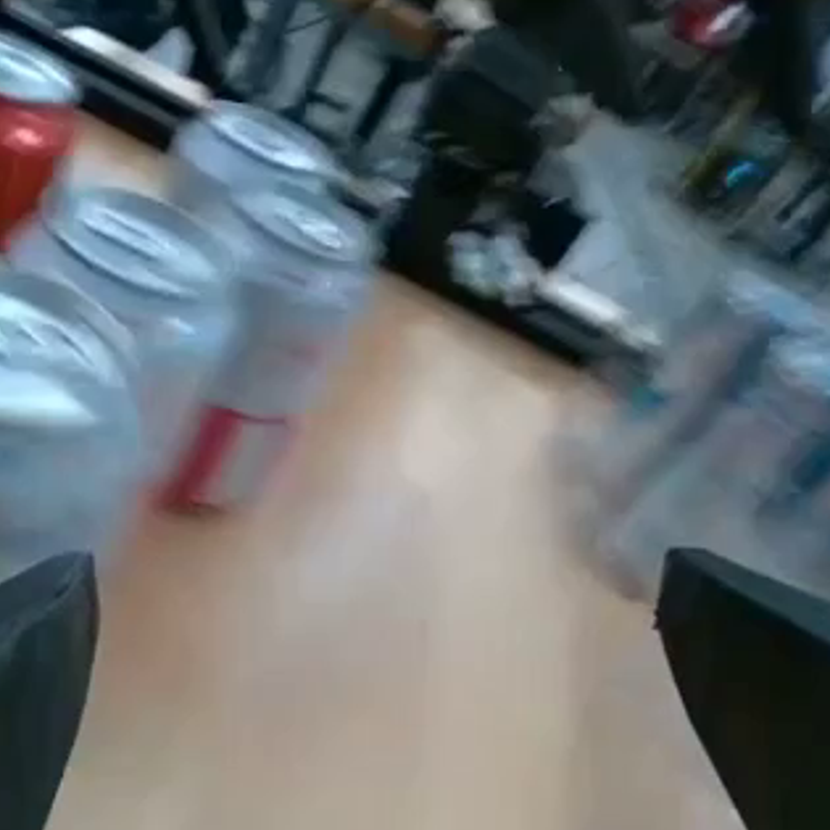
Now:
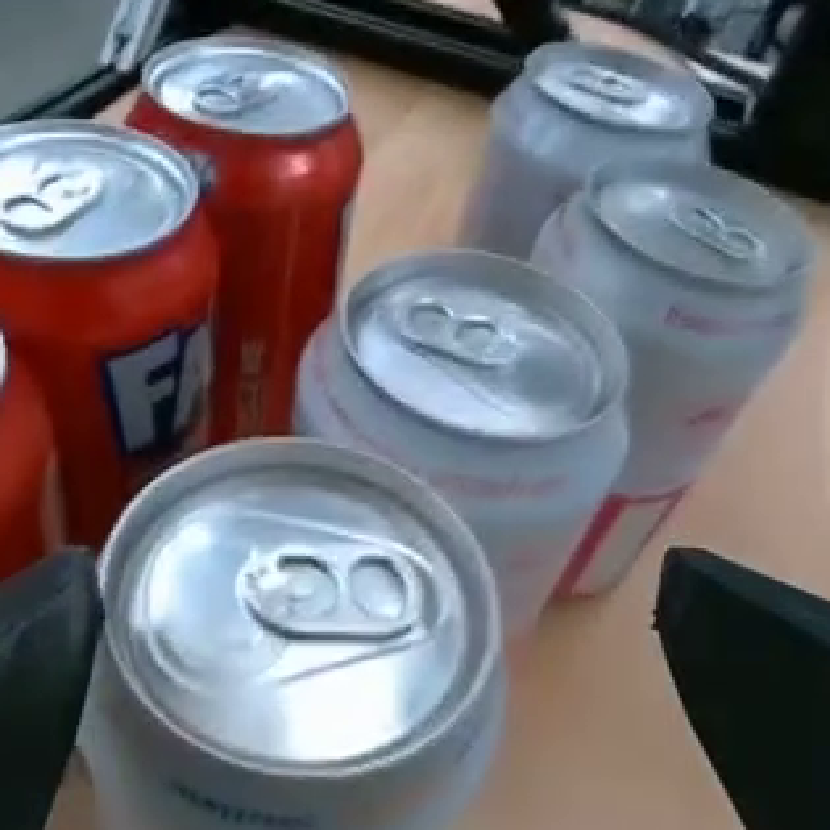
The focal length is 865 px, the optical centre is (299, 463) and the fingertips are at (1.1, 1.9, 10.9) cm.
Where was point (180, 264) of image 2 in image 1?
out of view
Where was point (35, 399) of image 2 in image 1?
out of view
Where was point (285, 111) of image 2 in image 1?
[20, 85]
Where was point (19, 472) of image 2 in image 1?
out of view
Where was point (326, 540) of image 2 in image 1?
[25, 306]
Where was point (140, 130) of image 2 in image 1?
out of view
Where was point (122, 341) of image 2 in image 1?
out of view
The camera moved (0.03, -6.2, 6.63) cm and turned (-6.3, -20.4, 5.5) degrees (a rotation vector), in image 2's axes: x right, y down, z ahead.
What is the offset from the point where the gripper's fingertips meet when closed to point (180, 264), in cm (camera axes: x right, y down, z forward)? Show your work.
Same point in image 1: out of view, so can't triangulate
Estimated depth ≈ 17.8 cm
Right of the camera = (x − centre x) × depth ÷ focal length = (180 − 299) × 17.8 ÷ 865 = -2.4 cm
Down from the camera = (y − centre y) × depth ÷ focal length = (264 − 463) × 17.8 ÷ 865 = -4.1 cm
From the fingertips = (right, down, depth) − fingertips = (-2.4, -4.1, 17.8) − (1.1, 1.9, 10.9) = (-3.5, -6.0, 6.9) cm
Would the fingertips close on that exact spot? no
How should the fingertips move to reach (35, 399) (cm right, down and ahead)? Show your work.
Same point in image 1: out of view, so can't triangulate
Estimated depth ≈ 15.2 cm
Right of the camera = (x − centre x) × depth ÷ focal length = (35 − 299) × 15.2 ÷ 865 = -4.6 cm
Down from the camera = (y − centre y) × depth ÷ focal length = (399 − 463) × 15.2 ÷ 865 = -1.1 cm
From the fingertips = (right, down, depth) − fingertips = (-4.6, -1.1, 15.2) − (1.1, 1.9, 10.9) = (-5.7, -3.0, 4.3) cm
Would the fingertips close on that exact spot? no
